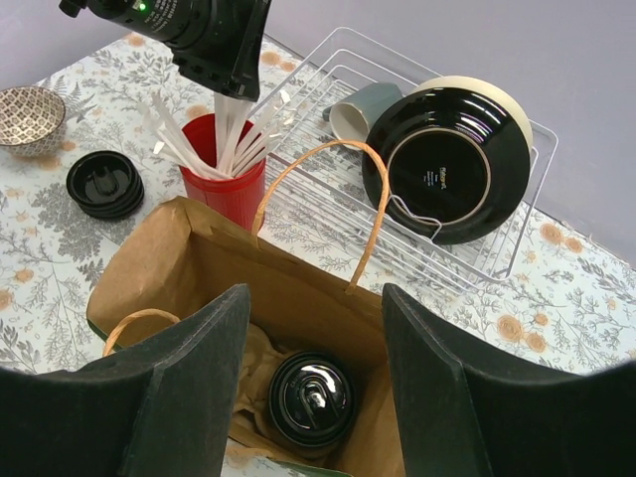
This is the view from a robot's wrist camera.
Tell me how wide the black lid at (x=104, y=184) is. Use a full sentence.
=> The real-world width of the black lid at (x=104, y=184) is close to 8.9 centimeters.
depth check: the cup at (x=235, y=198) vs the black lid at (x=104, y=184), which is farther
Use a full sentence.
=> Between the cup at (x=235, y=198) and the black lid at (x=104, y=184), the object deeper in the scene is the black lid.
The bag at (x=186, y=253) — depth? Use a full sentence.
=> Measured from the camera, the bag at (x=186, y=253) is 31.6 centimeters away.
